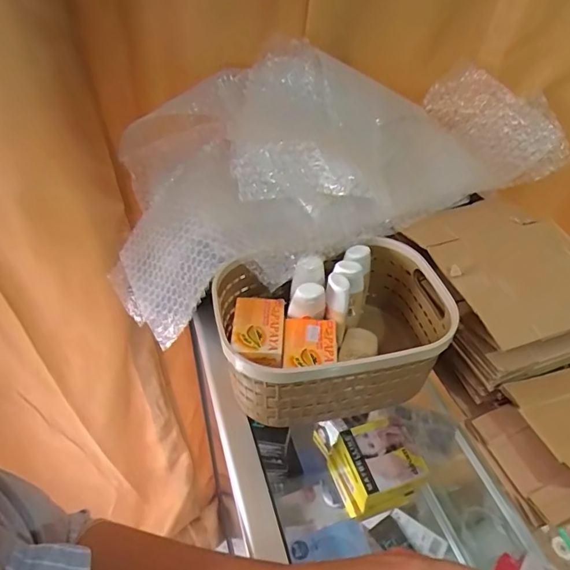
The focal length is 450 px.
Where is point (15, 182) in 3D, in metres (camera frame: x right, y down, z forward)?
(-0.299, -0.114, 0.499)

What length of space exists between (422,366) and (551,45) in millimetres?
441

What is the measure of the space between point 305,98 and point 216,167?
138 mm

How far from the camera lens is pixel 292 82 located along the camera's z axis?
21.33 inches

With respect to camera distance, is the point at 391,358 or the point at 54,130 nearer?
the point at 391,358

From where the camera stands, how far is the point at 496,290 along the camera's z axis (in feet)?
1.412

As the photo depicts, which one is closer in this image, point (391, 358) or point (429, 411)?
point (391, 358)

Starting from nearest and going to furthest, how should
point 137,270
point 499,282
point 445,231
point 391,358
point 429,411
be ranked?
point 391,358, point 499,282, point 445,231, point 137,270, point 429,411

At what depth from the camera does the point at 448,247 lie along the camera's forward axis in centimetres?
46.1

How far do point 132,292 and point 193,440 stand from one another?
2.079 ft

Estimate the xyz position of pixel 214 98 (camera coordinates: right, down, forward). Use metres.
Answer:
(-0.082, -0.217, 0.523)

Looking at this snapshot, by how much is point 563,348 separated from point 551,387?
4.3 centimetres

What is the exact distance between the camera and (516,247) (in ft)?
1.529

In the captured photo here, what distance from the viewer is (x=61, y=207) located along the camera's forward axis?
0.541m

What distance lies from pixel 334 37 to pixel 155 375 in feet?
2.062

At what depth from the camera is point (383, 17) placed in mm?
549

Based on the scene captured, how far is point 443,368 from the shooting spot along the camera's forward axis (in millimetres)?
451

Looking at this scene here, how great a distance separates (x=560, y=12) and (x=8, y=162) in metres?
0.643

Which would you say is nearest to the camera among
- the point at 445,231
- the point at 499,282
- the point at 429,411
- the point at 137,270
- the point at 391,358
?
the point at 391,358

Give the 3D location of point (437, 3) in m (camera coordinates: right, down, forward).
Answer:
(0.182, -0.334, 0.534)

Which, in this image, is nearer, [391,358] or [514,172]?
[391,358]

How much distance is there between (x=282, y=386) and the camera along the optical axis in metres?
0.376

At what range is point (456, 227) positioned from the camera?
1.598 feet
